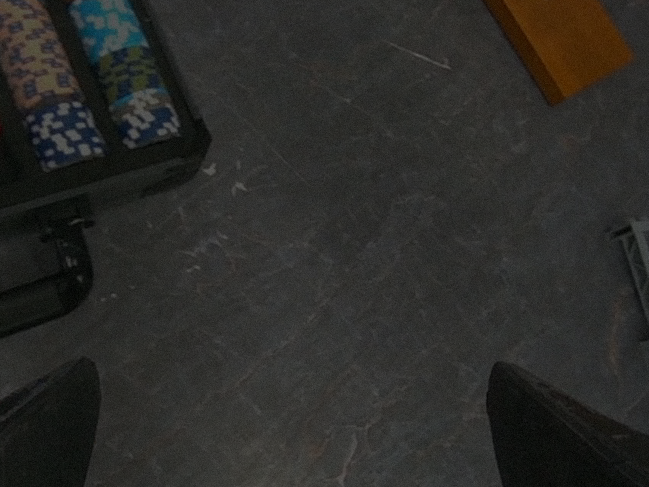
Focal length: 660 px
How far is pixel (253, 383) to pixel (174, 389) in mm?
About 56 millimeters
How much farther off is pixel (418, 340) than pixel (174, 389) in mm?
About 85 millimeters
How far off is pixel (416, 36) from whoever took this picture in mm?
About 612 millimeters
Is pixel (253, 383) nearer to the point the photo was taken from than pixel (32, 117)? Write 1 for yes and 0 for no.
0
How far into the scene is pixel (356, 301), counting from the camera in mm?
About 505 millimeters
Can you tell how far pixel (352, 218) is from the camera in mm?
About 526 millimeters
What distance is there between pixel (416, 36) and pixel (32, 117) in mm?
About 355 millimeters
